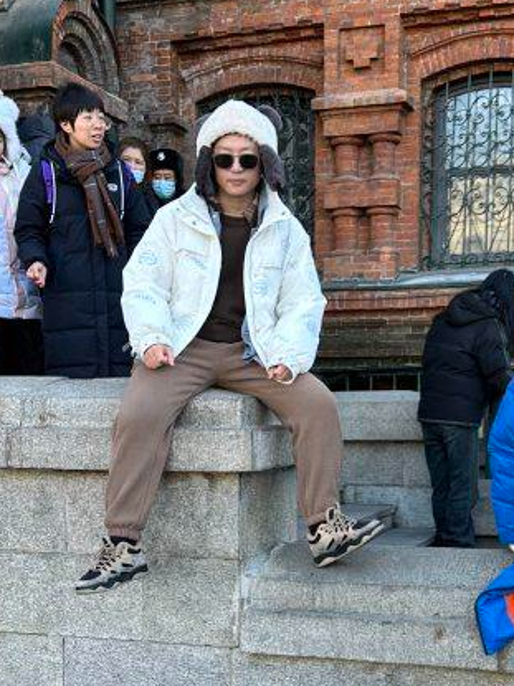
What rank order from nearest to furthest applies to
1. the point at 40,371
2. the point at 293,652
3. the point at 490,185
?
the point at 293,652 → the point at 40,371 → the point at 490,185

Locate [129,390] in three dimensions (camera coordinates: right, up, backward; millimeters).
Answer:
(-456, -178, -4113)

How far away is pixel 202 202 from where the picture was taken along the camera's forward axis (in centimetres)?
446

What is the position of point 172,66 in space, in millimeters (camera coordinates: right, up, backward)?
(-954, 3105, -13685)

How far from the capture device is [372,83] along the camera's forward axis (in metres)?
12.7

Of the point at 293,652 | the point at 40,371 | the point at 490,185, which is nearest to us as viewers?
the point at 293,652

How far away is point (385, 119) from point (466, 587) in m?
9.33

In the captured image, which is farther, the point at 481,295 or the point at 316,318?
the point at 481,295

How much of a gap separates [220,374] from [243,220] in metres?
0.64

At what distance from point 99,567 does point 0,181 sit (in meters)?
2.70

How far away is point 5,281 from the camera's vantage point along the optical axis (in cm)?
597

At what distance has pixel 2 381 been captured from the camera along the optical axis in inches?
191

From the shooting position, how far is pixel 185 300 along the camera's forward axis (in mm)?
4355

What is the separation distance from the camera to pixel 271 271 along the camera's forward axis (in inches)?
173

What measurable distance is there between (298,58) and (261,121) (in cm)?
909

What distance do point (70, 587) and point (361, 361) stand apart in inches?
313

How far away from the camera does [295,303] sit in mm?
4384

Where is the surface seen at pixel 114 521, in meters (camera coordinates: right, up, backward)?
(-0.51, -0.64, -4.05)

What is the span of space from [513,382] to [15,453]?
1.90 m

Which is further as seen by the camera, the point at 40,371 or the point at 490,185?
the point at 490,185

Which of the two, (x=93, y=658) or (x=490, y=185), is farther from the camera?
(x=490, y=185)

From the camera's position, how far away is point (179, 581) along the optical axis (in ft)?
13.8

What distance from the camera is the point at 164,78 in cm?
1366
